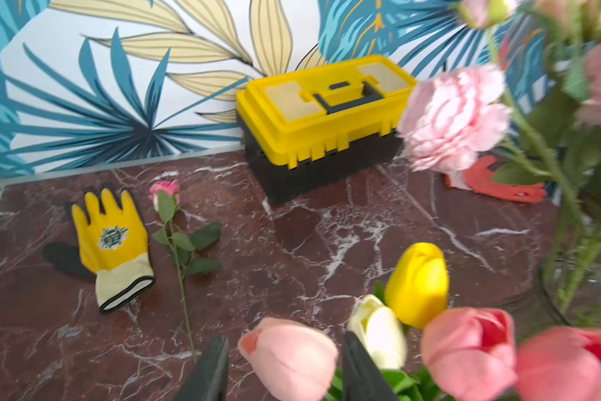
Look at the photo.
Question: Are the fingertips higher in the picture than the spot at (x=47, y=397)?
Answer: Yep.

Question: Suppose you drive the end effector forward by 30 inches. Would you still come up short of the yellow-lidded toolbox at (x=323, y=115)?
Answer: Nope.

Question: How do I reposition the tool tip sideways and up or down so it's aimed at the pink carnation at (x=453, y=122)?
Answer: Right by 4.2 inches / up by 1.4 inches.

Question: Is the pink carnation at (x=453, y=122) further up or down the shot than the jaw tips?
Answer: Up.

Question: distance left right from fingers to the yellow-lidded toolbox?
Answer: Right by 2.6 inches.

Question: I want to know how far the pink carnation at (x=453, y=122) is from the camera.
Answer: 7.3 inches.

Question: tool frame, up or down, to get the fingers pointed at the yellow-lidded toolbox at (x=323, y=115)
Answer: Down.

